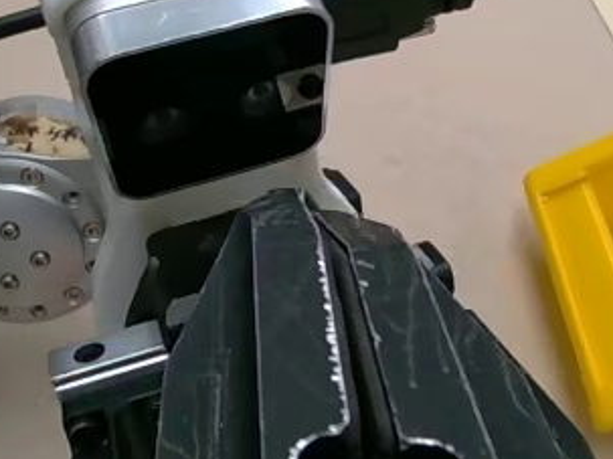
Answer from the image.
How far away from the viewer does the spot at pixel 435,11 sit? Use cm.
15.3
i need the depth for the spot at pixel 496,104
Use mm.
428
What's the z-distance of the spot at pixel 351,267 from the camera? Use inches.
3.1
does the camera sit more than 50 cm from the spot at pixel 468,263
no
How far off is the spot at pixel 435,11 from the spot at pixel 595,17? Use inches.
15.5
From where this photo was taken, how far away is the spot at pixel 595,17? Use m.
0.503
